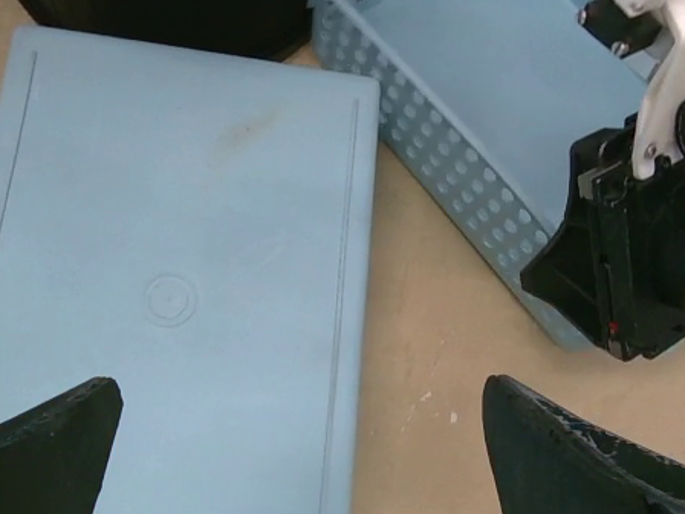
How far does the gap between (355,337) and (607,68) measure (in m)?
0.307

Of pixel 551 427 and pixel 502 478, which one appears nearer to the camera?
pixel 551 427

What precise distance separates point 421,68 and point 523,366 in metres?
0.218

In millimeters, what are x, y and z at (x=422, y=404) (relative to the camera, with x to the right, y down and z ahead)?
(50, 93, 371)

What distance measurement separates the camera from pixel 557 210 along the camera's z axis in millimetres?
418

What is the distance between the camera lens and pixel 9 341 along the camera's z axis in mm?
266

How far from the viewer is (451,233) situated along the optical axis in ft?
1.317

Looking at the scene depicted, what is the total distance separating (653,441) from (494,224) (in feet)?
0.608

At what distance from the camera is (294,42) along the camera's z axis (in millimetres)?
400

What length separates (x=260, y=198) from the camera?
30.2 cm

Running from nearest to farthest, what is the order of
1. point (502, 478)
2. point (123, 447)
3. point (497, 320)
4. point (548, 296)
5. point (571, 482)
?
point (571, 482) < point (502, 478) < point (123, 447) < point (548, 296) < point (497, 320)

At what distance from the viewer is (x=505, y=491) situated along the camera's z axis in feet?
0.414

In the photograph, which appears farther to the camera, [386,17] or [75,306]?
[386,17]

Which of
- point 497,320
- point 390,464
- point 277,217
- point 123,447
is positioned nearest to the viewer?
point 123,447

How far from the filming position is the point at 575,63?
0.448m

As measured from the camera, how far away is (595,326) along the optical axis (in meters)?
0.292

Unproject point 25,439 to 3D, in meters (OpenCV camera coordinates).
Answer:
(-0.054, 0.031, 0.099)

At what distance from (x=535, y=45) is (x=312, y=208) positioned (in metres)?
0.249

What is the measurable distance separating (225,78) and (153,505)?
21.3 cm

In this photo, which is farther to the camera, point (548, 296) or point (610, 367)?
point (610, 367)

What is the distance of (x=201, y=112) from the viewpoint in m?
0.308

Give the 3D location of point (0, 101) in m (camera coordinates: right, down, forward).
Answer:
(-0.168, -0.076, 0.292)

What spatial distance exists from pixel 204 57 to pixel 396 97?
115mm
